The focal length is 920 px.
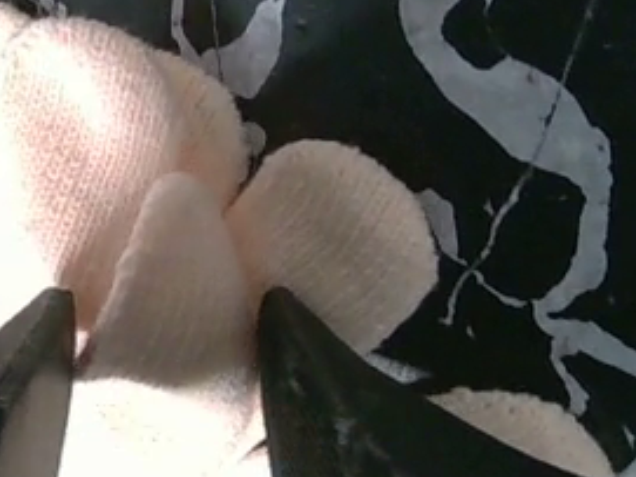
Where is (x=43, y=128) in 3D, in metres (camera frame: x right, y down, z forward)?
(-0.042, -0.017, 0.136)

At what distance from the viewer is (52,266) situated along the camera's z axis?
0.141 metres

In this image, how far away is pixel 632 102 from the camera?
0.117m

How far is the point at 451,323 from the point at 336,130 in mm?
33

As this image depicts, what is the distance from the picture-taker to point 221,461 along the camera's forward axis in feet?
0.500

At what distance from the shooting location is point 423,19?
12.4cm

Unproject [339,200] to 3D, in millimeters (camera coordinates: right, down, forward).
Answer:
(3, -5, 134)

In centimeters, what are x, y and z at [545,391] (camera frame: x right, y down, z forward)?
(3.2, 2.2, 13.9)

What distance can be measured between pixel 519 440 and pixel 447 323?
0.019 m

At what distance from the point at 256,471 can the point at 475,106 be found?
7.3 centimetres

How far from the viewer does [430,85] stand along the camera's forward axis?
5.02 inches

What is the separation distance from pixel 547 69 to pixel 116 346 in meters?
0.071

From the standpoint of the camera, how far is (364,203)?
0.438 feet

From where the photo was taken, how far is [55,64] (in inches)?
5.24

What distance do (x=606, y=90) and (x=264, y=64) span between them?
0.048 m

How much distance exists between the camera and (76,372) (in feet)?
0.458

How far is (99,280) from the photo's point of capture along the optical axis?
141 millimetres

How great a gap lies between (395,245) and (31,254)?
2.23 inches
